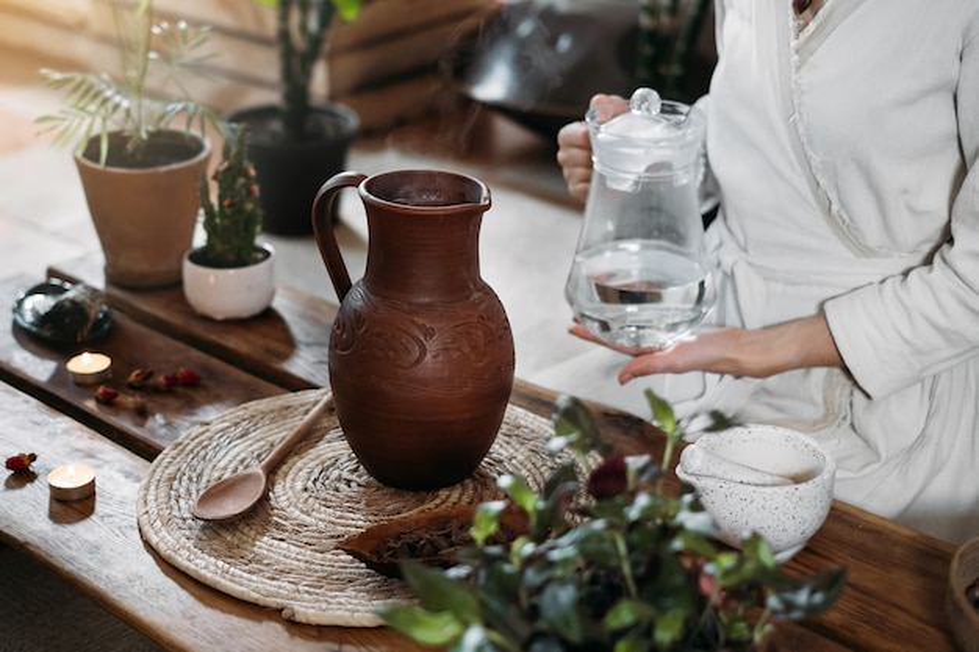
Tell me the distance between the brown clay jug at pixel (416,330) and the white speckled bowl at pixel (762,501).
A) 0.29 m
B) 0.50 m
A
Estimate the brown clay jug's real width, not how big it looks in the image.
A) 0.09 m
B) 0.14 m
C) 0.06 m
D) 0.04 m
B
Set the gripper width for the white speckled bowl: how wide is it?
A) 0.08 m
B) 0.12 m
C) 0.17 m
B
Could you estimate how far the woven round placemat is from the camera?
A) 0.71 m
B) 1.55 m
B
